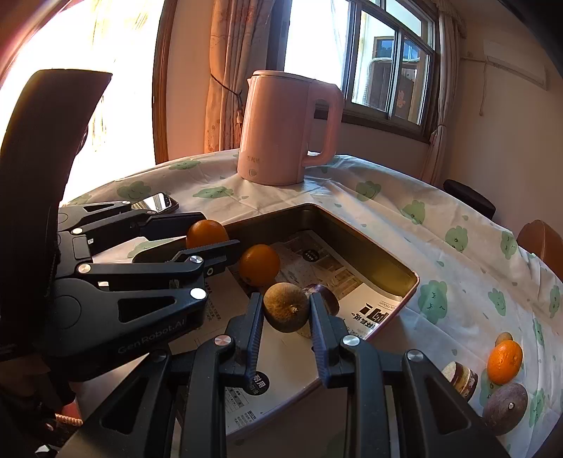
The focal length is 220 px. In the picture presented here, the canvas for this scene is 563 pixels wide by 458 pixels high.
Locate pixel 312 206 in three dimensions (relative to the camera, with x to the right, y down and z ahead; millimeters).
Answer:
(33, -41, 242)

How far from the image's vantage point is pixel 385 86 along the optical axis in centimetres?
128.2

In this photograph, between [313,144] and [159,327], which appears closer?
[159,327]

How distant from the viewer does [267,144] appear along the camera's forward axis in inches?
13.99

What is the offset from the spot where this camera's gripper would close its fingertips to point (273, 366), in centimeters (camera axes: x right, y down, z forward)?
(-0.8, 5.1, 0.6)

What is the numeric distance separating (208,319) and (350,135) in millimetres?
1472

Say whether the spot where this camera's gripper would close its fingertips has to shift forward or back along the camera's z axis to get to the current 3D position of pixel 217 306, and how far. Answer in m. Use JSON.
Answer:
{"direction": "forward", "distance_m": 0.043}

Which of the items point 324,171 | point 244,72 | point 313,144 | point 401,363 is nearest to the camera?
point 401,363

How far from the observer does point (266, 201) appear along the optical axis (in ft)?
1.092

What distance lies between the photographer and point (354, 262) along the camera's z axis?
8.75 inches

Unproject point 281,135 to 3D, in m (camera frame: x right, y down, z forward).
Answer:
(-0.005, -0.189, 0.346)

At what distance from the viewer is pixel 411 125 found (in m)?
1.579

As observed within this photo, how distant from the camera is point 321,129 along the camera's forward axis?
1180 millimetres

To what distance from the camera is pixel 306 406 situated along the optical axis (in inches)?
4.46

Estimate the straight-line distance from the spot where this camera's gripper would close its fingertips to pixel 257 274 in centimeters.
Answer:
5.7

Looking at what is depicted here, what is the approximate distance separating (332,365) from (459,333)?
194 mm

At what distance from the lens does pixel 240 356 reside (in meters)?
0.072

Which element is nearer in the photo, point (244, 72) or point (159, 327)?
point (159, 327)

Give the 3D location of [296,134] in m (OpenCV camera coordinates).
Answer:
(0.022, -0.192, 0.350)

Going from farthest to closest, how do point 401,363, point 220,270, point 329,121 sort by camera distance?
point 329,121
point 220,270
point 401,363

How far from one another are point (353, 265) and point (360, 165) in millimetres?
265

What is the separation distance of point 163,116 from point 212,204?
81.9 cm

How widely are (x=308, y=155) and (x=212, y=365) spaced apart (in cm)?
39.3

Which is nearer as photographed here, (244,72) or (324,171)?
(324,171)

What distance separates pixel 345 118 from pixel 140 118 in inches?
46.86

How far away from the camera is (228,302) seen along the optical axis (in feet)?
0.581

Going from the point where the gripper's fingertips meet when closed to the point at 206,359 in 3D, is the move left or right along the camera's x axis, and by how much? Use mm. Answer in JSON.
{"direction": "left", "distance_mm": 29}
